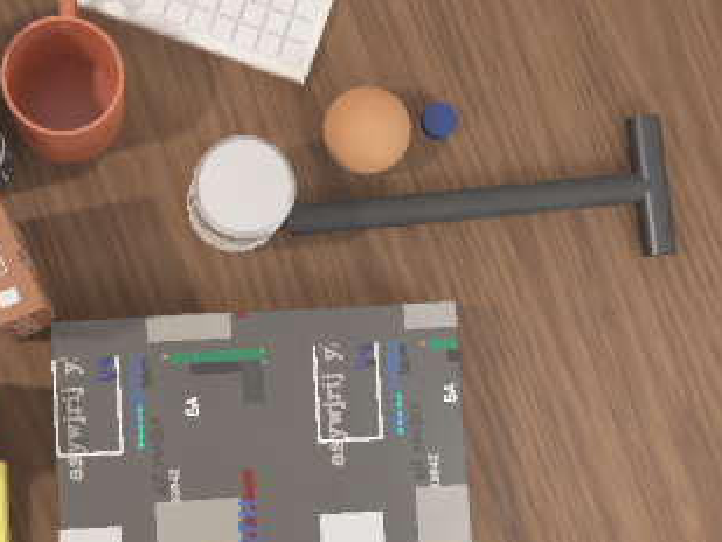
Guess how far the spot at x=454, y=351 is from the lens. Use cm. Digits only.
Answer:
107.7
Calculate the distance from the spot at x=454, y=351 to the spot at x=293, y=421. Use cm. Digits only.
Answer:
13.2
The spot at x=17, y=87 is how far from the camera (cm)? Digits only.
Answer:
107.6
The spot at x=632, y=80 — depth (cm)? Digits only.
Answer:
118.1
